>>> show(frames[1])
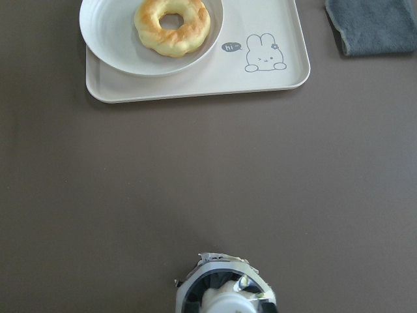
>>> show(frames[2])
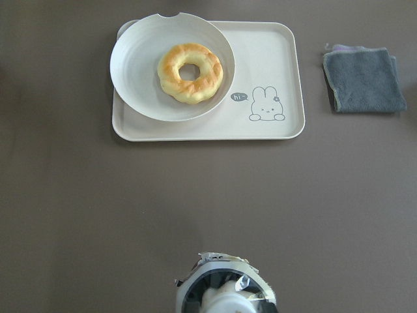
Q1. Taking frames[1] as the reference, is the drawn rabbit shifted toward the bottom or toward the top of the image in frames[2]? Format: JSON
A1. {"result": "toward the bottom"}

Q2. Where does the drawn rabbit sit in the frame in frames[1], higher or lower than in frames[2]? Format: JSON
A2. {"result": "higher"}

